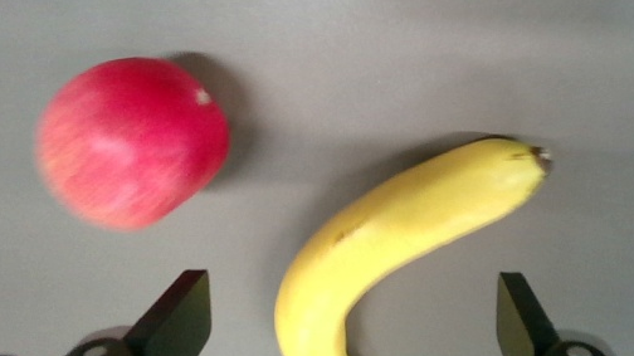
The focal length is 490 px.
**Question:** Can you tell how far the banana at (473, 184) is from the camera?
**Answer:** 22.8 cm

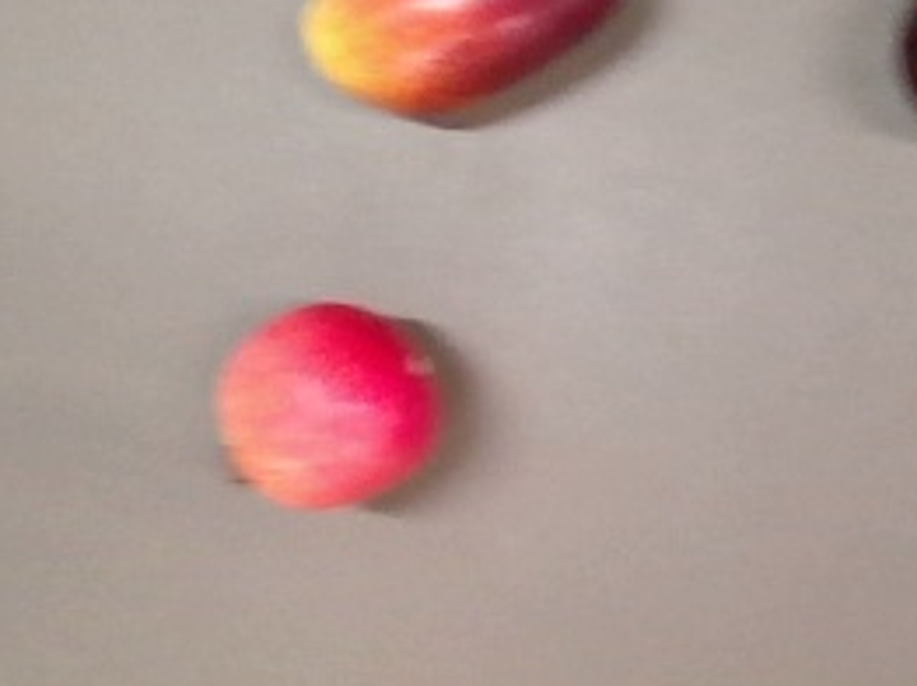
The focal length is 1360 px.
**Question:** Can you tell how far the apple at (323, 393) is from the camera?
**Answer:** 48.1 cm

